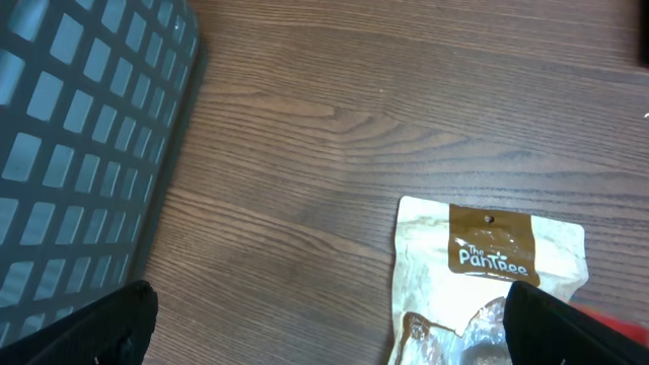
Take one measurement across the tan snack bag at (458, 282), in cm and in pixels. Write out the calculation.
Real size ≈ 14.8 cm
Edge pixels: (393, 280), (578, 287)
Size in pixels = √((578 - 393)² + (287 - 280)²) = 185 px
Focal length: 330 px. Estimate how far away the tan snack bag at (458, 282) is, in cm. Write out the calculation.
Depth = focal length · real size / size in pixels = 330 · 14.8 / 185 = 26.4 cm
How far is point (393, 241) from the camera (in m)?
0.302
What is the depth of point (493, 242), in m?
0.278
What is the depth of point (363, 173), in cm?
31.9
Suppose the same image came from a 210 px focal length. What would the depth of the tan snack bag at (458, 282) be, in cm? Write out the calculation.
Depth = focal length · real size / size in pixels = 210 · 14.8 / 185 = 16.8 cm
